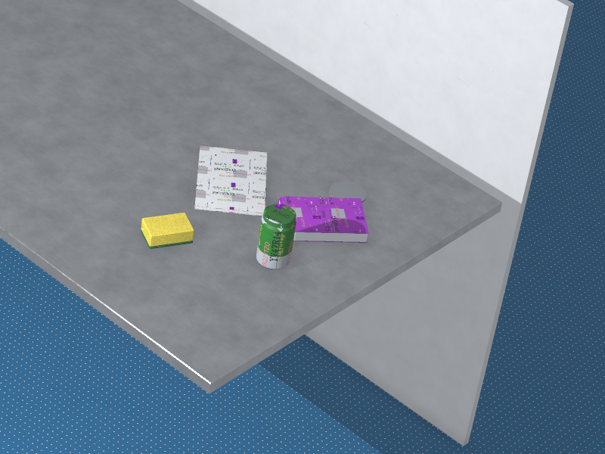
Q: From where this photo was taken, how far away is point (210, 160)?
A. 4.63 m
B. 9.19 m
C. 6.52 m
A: A
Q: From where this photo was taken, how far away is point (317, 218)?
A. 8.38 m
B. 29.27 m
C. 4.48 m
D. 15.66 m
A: C
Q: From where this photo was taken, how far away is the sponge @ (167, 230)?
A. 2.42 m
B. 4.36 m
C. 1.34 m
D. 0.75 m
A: B
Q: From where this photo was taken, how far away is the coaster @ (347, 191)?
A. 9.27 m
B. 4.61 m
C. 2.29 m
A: B
